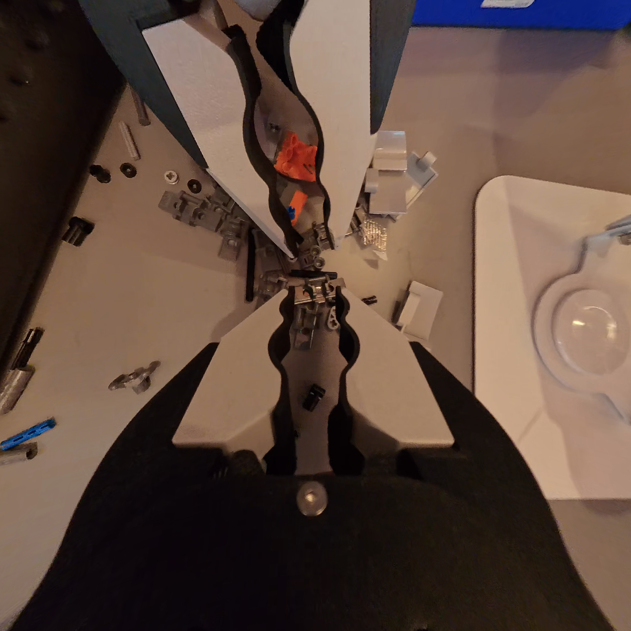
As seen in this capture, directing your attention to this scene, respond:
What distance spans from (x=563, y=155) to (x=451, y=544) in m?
0.294

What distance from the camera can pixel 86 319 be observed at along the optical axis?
0.504 ft

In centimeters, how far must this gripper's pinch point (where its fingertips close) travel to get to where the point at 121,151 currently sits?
15.0

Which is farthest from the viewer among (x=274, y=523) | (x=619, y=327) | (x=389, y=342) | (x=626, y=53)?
(x=626, y=53)

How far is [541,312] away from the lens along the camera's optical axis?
186mm

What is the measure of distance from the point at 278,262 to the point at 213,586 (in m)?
0.149

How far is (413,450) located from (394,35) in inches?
4.60

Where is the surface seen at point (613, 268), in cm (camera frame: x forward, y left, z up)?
(19.9, -22.3, 3.5)

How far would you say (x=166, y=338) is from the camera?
6.26 inches

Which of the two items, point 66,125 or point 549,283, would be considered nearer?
point 66,125

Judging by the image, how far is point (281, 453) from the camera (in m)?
0.161

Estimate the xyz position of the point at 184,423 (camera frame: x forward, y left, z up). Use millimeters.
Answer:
(67, 33, -27)

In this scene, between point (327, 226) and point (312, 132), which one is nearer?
point (327, 226)

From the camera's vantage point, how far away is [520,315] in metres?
0.189

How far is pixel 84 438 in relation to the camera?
0.148 metres

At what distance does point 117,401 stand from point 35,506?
0.213 feet

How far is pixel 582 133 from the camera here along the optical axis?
0.216 meters

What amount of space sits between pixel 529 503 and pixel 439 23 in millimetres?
307

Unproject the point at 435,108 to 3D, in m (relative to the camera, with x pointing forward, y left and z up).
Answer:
(0.200, -0.090, 0.157)

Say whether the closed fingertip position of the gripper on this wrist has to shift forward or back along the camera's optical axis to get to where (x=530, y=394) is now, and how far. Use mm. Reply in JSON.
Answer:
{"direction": "forward", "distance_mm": 32}

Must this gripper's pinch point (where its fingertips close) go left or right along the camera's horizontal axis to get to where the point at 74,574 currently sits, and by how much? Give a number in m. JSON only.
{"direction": "left", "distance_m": 0.040}

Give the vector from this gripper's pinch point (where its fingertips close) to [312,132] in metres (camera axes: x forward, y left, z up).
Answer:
(0.032, 0.003, 0.113)

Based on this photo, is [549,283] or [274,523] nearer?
[274,523]

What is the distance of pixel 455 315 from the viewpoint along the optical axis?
0.186 m

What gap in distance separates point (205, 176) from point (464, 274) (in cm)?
18.9

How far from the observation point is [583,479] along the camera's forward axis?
7.20 inches

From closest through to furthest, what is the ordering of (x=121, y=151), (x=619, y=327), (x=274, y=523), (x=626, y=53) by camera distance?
(x=274, y=523) < (x=121, y=151) < (x=619, y=327) < (x=626, y=53)
